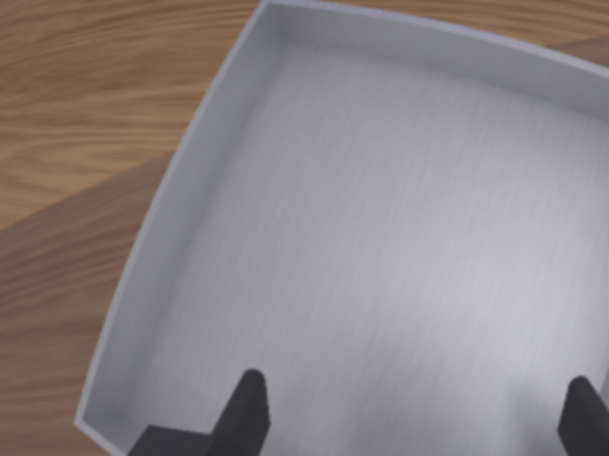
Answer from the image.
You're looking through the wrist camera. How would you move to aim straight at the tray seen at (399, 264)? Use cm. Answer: 0.5 cm to the left, then 1.0 cm up
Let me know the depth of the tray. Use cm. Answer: 23.4 cm
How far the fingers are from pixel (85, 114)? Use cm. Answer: 34.3 cm
